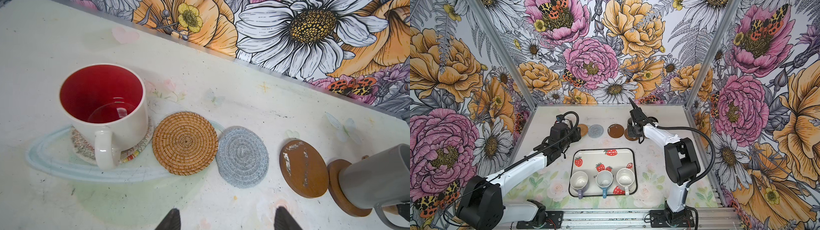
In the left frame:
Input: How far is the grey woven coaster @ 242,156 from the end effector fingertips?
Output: 21.3cm
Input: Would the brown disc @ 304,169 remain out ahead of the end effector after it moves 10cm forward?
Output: yes
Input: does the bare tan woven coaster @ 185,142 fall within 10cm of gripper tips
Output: no
